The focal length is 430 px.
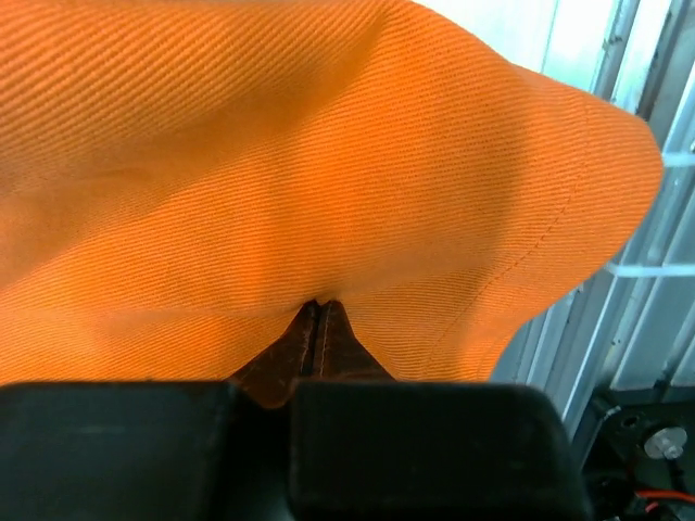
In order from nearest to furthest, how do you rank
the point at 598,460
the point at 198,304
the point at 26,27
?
the point at 26,27 < the point at 198,304 < the point at 598,460

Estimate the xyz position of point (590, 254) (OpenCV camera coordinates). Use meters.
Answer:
(0.077, -0.003, 0.130)

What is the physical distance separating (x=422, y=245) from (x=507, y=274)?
3.1cm

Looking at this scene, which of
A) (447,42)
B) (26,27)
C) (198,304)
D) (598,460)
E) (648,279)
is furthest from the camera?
(598,460)

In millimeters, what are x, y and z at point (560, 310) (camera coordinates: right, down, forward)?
(92, 19, 176)

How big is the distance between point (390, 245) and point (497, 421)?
0.094 metres

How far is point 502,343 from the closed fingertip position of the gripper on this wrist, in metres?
0.067

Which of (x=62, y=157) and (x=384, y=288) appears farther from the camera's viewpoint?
(x=384, y=288)

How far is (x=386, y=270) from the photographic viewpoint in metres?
0.133

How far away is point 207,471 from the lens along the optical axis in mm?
37

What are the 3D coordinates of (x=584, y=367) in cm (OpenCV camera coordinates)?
(10.8, 4.5, 18.5)

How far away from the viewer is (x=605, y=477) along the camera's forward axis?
8.12 inches

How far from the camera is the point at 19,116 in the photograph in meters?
0.087

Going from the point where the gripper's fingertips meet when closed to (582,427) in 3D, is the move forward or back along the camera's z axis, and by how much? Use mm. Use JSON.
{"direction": "forward", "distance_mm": 50}

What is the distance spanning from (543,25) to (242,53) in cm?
8.7

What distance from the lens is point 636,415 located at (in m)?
0.187

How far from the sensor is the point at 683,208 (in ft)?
0.494

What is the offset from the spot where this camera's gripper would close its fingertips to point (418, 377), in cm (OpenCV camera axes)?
(3.4, 2.4, 0.5)

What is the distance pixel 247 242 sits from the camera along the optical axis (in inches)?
4.88

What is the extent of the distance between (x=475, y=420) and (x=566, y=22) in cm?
13.2

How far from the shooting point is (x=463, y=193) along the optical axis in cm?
12.0

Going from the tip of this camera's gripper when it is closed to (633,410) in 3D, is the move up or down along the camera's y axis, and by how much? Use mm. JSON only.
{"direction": "down", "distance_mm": 48}

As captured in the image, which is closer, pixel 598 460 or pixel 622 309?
pixel 622 309

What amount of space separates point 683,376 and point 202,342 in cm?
20.7

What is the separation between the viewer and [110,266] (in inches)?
4.97

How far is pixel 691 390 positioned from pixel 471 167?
16.7 centimetres
